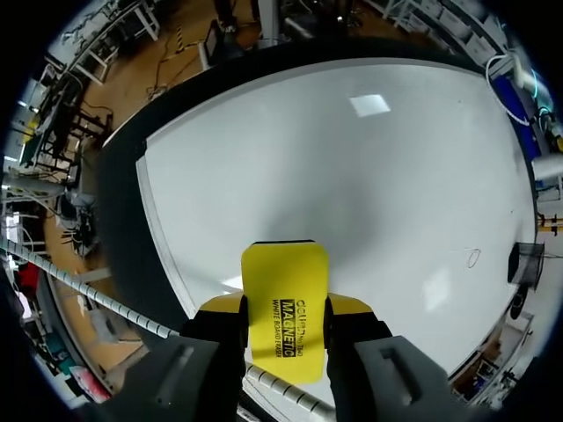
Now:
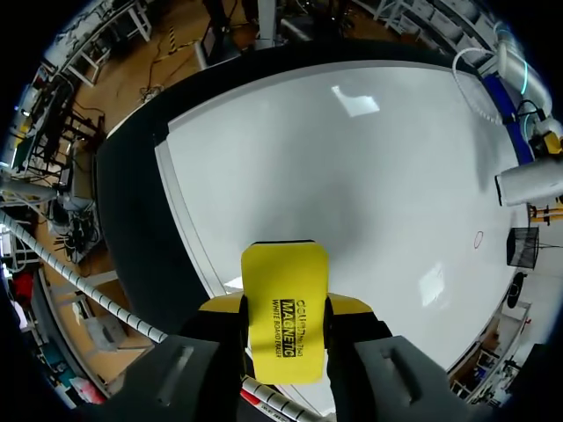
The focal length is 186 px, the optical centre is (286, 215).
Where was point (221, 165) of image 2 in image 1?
[186, 181]
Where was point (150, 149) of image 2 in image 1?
[133, 163]
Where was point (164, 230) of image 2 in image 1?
[142, 238]
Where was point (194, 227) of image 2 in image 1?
[165, 237]
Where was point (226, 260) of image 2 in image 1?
[190, 269]
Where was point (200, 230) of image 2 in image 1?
[169, 241]
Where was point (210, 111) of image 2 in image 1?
[181, 126]
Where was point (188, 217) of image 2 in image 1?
[160, 228]
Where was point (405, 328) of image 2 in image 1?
hidden
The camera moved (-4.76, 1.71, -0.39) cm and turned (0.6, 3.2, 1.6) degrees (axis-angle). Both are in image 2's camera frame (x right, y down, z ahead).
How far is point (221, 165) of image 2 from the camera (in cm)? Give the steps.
In image 1: (186, 181)
Lens distortion: too large to triangulate
Depth ≈ 16.1 cm
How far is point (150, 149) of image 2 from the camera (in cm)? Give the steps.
In image 1: (133, 163)
Lens distortion: too large to triangulate
Depth ≈ 16.0 cm
